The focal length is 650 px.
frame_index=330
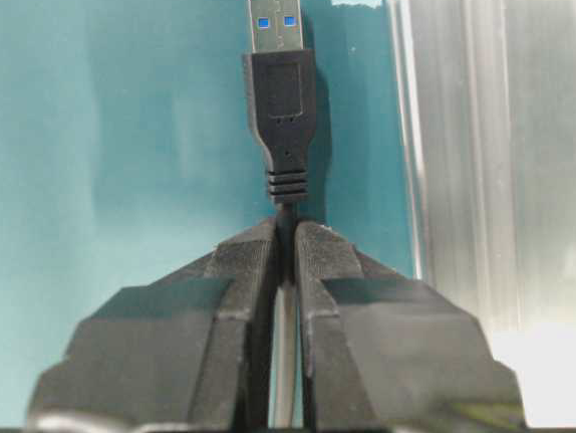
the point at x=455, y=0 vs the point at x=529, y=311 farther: the point at x=529, y=311
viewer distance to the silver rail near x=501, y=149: 14.5 centimetres
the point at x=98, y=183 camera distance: 15.8 centimetres
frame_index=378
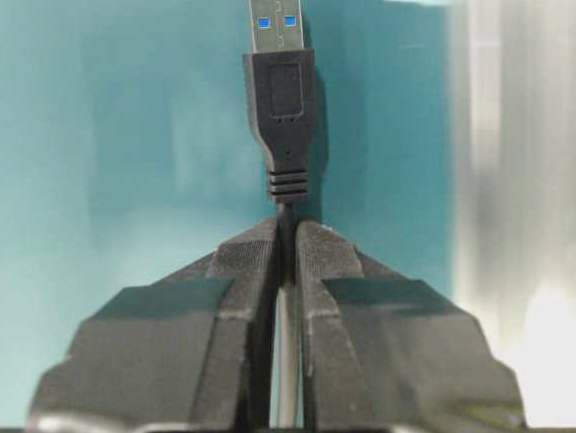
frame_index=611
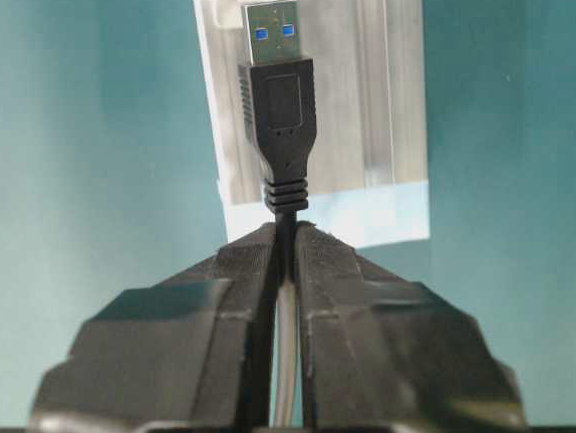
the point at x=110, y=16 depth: 18.6 centimetres
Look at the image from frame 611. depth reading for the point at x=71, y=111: 19.3 centimetres
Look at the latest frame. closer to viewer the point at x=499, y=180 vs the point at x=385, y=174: the point at x=385, y=174
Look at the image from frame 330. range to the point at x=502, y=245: 15.3 centimetres
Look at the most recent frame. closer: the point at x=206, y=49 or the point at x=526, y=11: the point at x=206, y=49
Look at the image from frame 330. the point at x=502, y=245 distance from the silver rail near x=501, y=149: 2.3 centimetres
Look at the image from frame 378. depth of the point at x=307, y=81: 15.1 centimetres
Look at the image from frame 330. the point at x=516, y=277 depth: 15.5 centimetres
